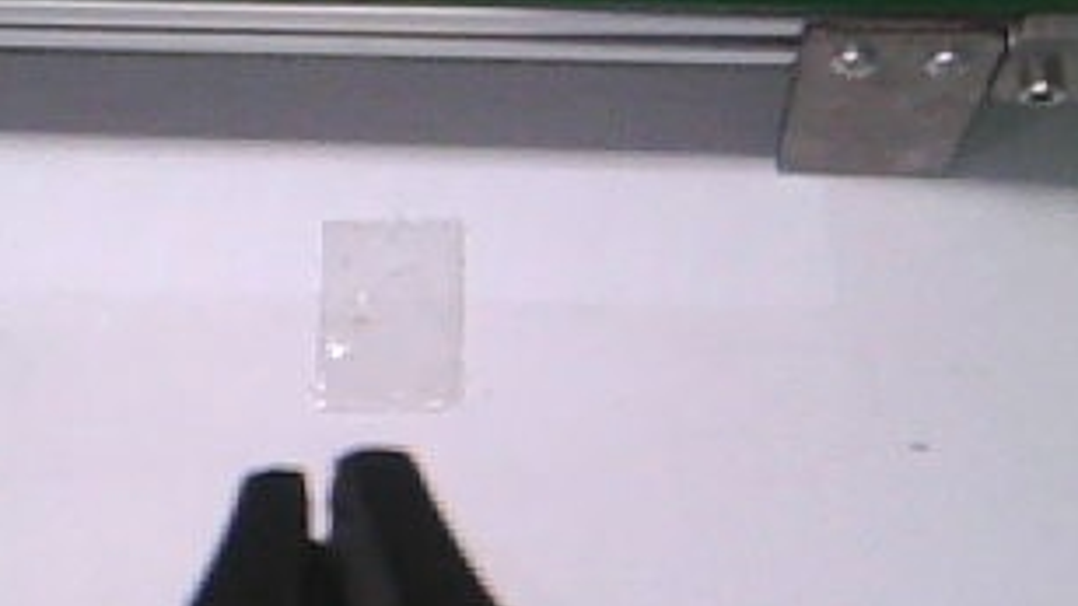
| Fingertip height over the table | 22.3 cm |
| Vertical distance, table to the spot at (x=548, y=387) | 0.0 cm |
